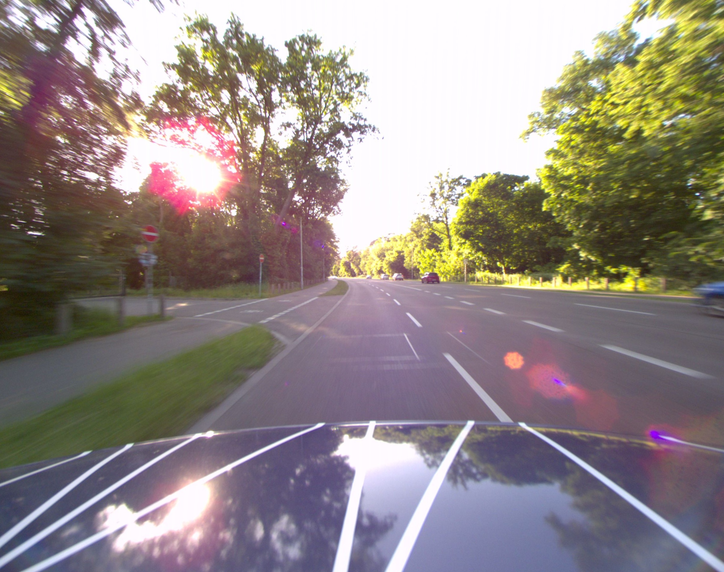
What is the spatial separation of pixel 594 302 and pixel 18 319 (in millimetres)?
18906

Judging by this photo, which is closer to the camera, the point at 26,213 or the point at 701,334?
the point at 701,334

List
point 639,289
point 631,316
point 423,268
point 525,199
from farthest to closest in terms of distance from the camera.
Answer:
1. point 423,268
2. point 525,199
3. point 639,289
4. point 631,316

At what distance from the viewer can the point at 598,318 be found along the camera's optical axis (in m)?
8.52

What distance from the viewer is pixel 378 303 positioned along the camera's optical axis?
52.9 feet

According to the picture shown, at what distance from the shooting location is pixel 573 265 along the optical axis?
74.8ft

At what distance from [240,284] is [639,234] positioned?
32.0m

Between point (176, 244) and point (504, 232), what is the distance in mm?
34866

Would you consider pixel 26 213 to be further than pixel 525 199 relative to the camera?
No

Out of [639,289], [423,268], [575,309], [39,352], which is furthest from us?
[423,268]

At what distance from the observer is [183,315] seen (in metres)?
12.5

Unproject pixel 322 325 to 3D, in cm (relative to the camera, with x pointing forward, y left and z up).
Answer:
(985, 129, -131)

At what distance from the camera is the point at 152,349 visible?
7.04 metres

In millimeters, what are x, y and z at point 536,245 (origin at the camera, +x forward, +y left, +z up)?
(31790, -19722, 4584)

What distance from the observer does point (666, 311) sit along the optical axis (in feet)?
29.8

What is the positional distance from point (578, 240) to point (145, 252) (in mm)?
36163

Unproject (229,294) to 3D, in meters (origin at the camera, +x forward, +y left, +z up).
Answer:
(21.48, 9.55, -0.60)

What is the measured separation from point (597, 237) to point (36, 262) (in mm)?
28233

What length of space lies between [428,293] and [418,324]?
1179cm

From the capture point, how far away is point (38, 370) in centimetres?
549

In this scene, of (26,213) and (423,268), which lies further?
(423,268)

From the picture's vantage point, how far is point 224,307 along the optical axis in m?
15.7

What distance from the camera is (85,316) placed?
9.23m
